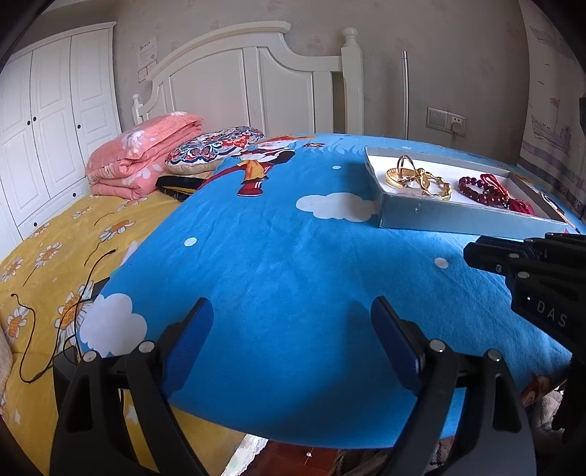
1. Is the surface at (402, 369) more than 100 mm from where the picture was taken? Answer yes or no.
No
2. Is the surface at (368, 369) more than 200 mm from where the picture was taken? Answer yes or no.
No
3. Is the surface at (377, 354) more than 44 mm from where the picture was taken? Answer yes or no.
Yes
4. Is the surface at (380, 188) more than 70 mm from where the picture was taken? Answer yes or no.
Yes
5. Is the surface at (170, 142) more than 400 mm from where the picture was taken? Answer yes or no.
Yes
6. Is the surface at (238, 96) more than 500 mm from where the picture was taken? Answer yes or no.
Yes
